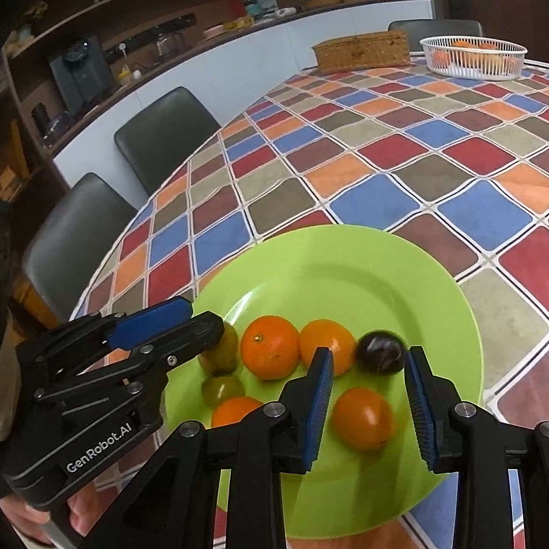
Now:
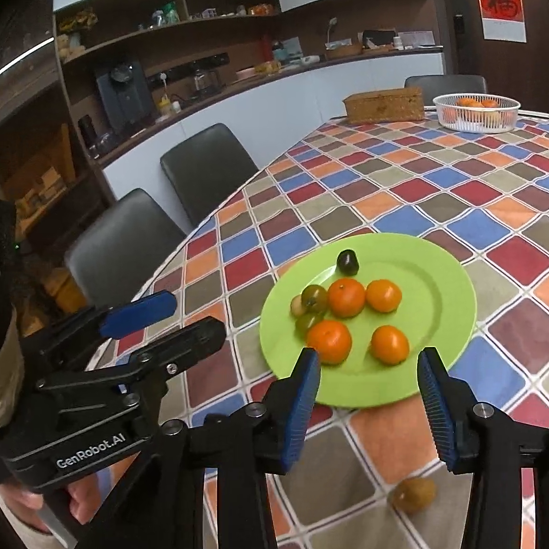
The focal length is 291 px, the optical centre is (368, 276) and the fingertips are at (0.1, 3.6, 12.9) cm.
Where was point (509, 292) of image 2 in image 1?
[533, 331]
